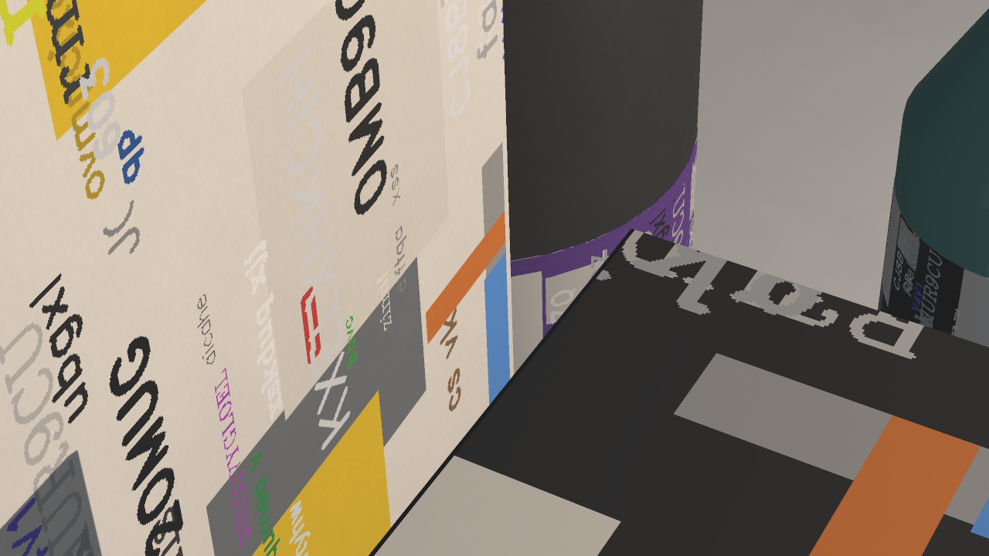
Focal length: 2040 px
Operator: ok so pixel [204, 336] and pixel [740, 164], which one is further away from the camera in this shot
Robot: When pixel [204, 336] and pixel [740, 164] are compared by camera distance, the farther is pixel [740, 164].
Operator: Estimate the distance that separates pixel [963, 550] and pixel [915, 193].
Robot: The Euclidean distance from pixel [963, 550] to pixel [915, 193] measures 29.8 centimeters.
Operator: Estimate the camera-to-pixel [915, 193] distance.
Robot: In camera coordinates, pixel [915, 193] has a depth of 44.1 centimeters.
